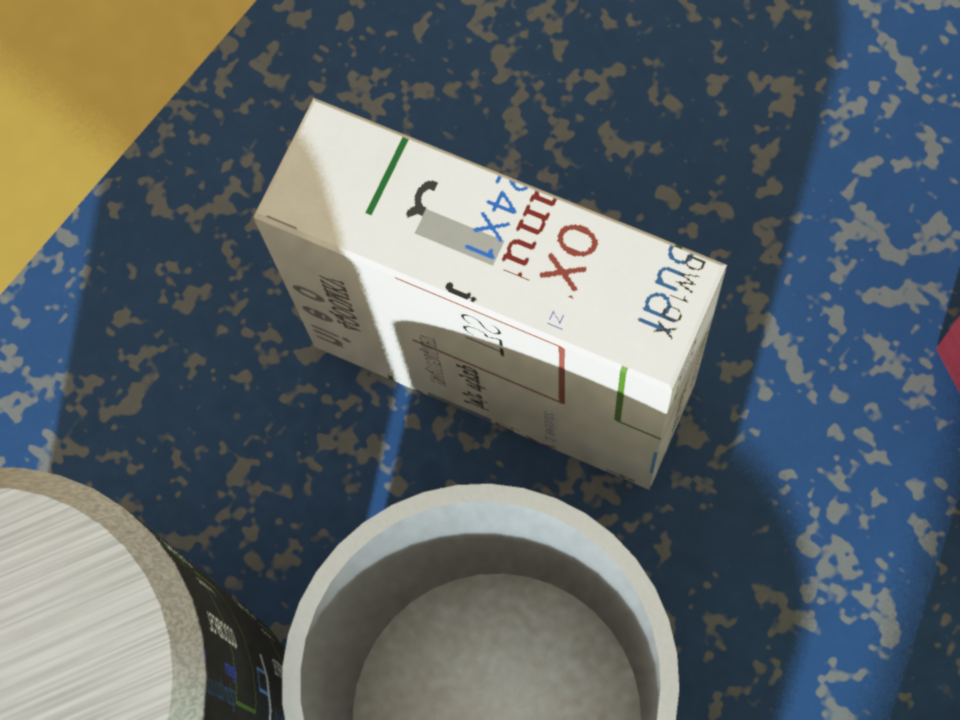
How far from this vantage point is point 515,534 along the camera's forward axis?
0.33 metres

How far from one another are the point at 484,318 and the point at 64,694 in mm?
99

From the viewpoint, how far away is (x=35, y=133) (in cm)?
142.7

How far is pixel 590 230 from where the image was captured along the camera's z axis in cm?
31.5

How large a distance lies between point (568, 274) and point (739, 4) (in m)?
0.13

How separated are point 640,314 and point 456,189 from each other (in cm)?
3.9

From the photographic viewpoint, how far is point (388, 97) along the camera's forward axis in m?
0.41

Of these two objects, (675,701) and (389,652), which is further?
(389,652)

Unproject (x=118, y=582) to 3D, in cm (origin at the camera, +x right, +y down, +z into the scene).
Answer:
(-5.3, 3.2, 26.3)

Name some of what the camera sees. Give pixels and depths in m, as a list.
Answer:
- box (489, 291): 0.313 m

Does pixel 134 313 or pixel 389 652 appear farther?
pixel 134 313

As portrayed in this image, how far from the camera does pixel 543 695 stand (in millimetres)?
372

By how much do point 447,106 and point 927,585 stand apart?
0.15m

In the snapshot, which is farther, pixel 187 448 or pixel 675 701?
pixel 187 448

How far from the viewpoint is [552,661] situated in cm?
37.4

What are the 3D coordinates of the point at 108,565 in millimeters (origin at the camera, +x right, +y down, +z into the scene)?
(-54, 30, 264)

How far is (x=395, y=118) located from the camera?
413mm

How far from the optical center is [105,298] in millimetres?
404
